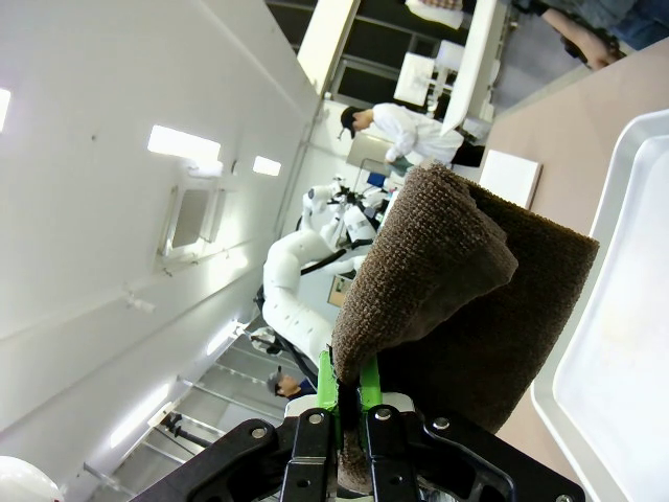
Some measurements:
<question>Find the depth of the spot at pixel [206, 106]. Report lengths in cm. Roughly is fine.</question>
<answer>~279 cm.</answer>
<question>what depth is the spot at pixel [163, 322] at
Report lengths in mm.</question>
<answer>~3132 mm.</answer>
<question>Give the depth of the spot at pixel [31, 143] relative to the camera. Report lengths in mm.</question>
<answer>~1316 mm.</answer>
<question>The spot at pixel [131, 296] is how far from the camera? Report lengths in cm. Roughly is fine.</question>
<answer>~252 cm.</answer>
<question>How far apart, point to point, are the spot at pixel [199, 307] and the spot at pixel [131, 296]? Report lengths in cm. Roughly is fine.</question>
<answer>~132 cm.</answer>
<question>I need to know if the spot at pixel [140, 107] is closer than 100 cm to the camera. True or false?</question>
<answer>False.</answer>
